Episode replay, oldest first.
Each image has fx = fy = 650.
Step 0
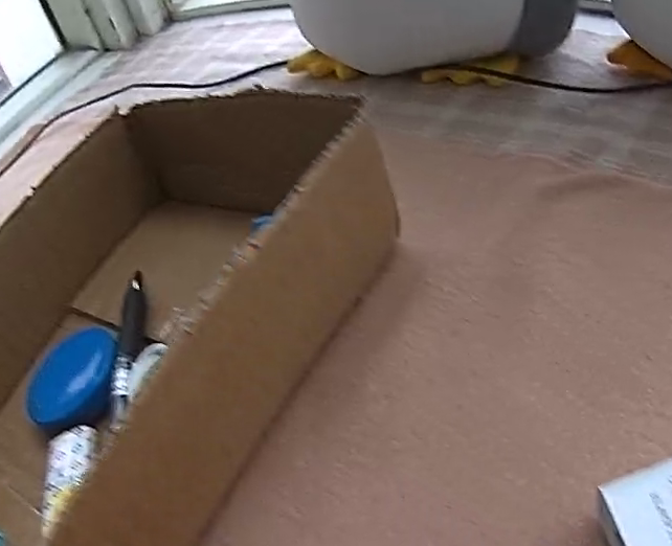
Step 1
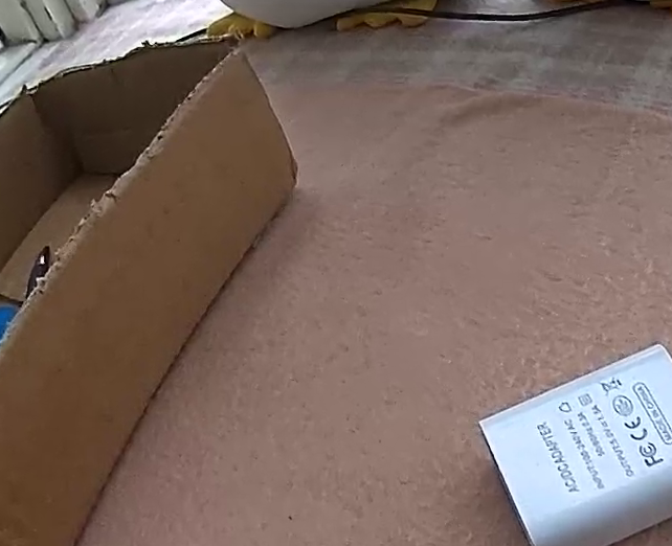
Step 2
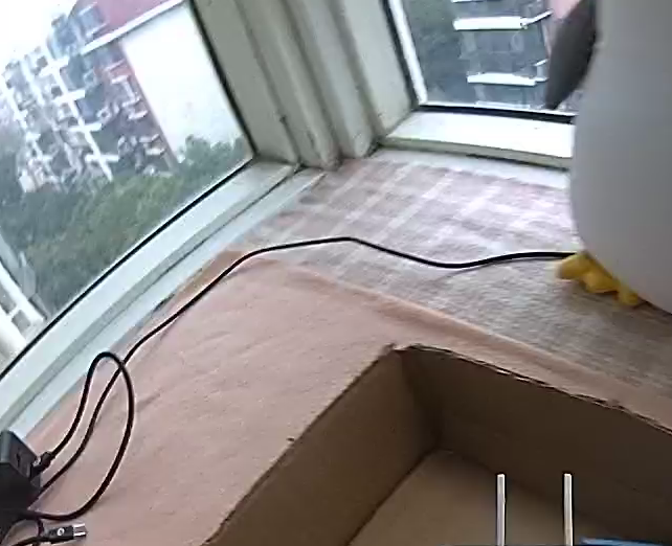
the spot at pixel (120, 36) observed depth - 53.3 centimetres
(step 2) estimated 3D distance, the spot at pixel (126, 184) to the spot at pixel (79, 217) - 5.1 centimetres
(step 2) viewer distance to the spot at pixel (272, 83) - 58.9 centimetres
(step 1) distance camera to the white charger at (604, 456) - 12.1 centimetres
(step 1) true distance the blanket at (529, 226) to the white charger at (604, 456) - 9.8 centimetres
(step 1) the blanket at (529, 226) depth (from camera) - 20.2 centimetres
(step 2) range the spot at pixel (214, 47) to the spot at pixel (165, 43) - 4.6 centimetres
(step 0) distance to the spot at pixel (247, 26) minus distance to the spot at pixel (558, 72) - 20.7 centimetres
